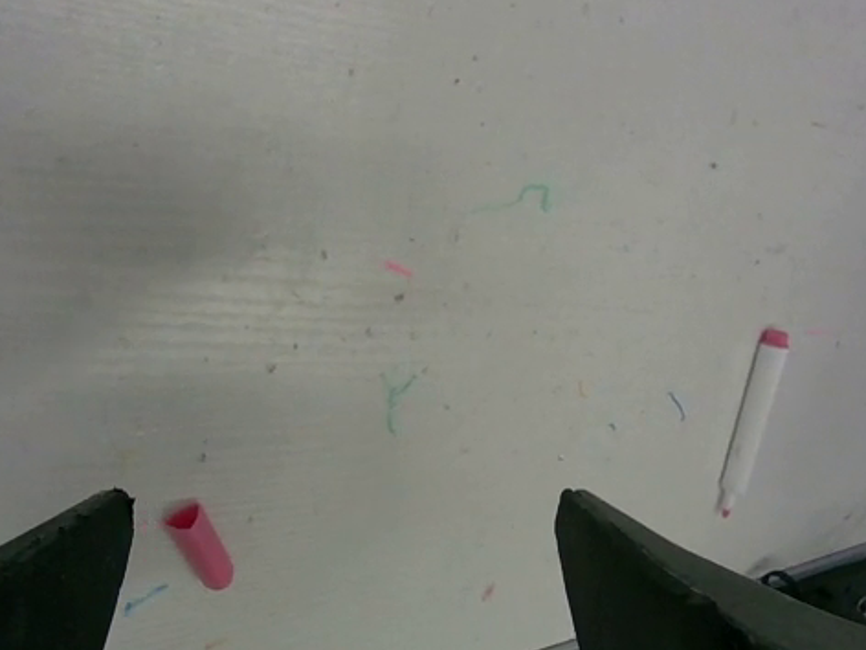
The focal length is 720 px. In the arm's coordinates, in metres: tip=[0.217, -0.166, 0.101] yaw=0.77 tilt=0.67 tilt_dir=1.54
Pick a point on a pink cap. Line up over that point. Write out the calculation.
Pink cap: at (188, 524)
Going straight down, the gripper lands at: (216, 364)
Offset right in the picture ≈ -0.014 m
Offset up in the picture ≈ -0.055 m
Picture right, in the arm's axes = (cos(yaw), sin(yaw)) = (cos(0.77), sin(0.77)) = (0.718, 0.696)
Picture up, in the arm's axes = (-sin(yaw), cos(yaw)) = (-0.696, 0.718)
Move = offset right × picture right + offset up × picture up = -0.014 × (0.718, 0.696) + (-0.055) × (-0.696, 0.718) = (0.028, -0.049) m
Goal = tip + move = (0.217, -0.166) + (0.028, -0.049) = (0.245, -0.215) m
Distance to move = √(0.028² + (-0.049)²) = 0.056 m
Lined up to begin with (within 0.02 m)? 0.056 ≥ 0.02, so no
